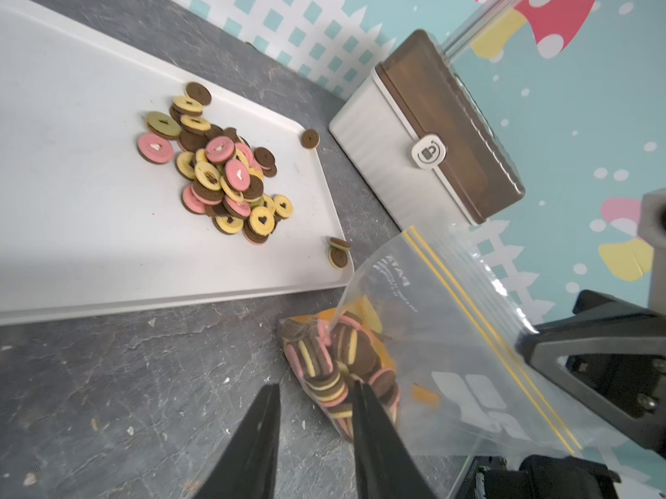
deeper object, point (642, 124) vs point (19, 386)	Point (642, 124).
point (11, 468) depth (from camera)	13.8 centimeters.
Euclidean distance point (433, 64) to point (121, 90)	43.0 centimeters.
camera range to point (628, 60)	54.0 centimeters.
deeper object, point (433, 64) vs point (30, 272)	Point (433, 64).
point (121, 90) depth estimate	26.3 centimeters.
